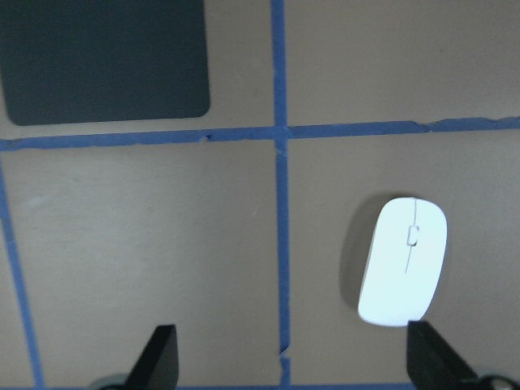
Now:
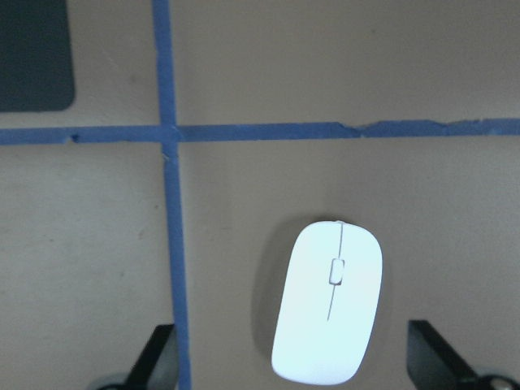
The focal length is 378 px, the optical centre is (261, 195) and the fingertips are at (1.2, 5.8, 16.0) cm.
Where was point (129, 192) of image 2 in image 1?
[248, 178]
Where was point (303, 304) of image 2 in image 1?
[387, 261]
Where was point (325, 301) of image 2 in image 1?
[403, 258]
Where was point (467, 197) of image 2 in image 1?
[511, 177]
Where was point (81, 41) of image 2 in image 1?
[217, 64]
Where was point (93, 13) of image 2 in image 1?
[226, 43]
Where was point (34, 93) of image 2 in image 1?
[180, 104]
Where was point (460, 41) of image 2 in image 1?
[507, 56]
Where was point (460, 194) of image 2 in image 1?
[506, 175]
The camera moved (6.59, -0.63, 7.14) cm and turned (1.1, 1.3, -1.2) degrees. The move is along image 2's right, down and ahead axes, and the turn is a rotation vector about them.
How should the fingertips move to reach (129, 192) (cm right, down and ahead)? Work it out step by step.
Match in image 1: (248, 178)
Lens distortion: small
With the camera's turn undone = (248, 178) rotated by (-1.1, -1.3, 1.2) degrees = (240, 185)
Parallax in x = 240 − 129 = 111 px
Pixels from centre = 240 − 261 = -21 px
Depth = (focal length × move right − pixels from centre × move ahead) / parallax = (378 × 6.59 − (-21) × 7.14) / 111 = (2491.02 − (-149.94)) / 111 = 2640.96 / 111 = 23.8 cm
Right of the camera = (x − centre x) × depth / focal length = (129 − 261) × 23.8 / 378 = -8.3 cm
Down from the camera = (y − centre y) × depth / focal length = (192 − 195) × 23.8 / 378 = -0.2 cm
From the fingertips = (right, down, depth) − fingertips = (-8.3, -0.2, 23.8) − (1.2, 5.8, 16.0) = (-9.5, -6.0, 7.8) cm
Between the fingers? no
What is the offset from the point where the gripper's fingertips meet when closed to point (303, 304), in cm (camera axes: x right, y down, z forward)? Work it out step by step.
Match in image 1: (387, 261)
Lens distortion: small
With the camera's turn undone = (387, 261) rotated by (-1.1, -1.3, 1.2) degrees = (376, 271)
Parallax in x = 376 − 303 = 73 px
Pixels from centre = 376 − 261 = 115 px
Depth = (focal length × move right − pixels from centre × move ahead) / parallax = (378 × 6.59 − 115 × 7.14) / 73 = (2491.02 − 821.1) / 73 = 1669.92 / 73 = 22.9 cm
Right of the camera = (x − centre x) × depth / focal length = (303 − 261) × 22.9 / 378 = 2.5 cm
Down from the camera = (y − centre y) × depth / focal length = (304 − 195) × 22.9 / 378 = 6.6 cm
From the fingertips = (right, down, depth) − fingertips = (2.5, 6.6, 22.9) − (1.2, 5.8, 16.0) = (1.3, 0.8, 6.9) cm
Between the fingers? no
